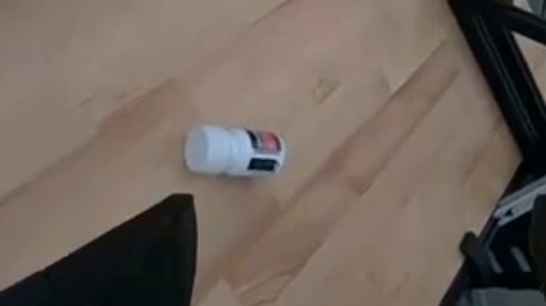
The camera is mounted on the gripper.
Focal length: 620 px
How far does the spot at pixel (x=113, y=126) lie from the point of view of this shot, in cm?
42.1 centimeters
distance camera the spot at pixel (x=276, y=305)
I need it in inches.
19.3 inches
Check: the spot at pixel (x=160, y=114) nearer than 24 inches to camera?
Yes
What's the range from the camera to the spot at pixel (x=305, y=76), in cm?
54.2 centimeters
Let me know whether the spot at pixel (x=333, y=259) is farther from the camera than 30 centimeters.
Yes
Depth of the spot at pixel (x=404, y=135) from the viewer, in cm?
62.0 centimeters
